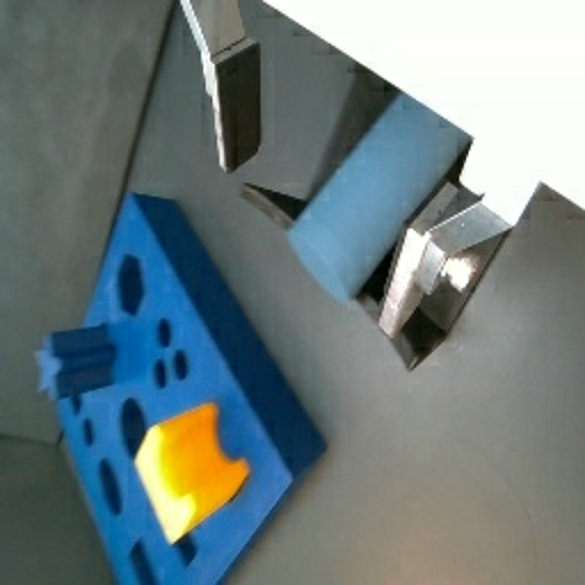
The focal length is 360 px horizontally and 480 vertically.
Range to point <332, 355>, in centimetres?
26.3 cm.
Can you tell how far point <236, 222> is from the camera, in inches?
12.2 in.
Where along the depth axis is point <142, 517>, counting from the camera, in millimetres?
318 mm.
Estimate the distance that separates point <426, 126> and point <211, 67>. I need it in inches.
4.3 in.
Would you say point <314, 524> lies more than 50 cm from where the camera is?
No.
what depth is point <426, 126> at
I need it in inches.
7.0 in.
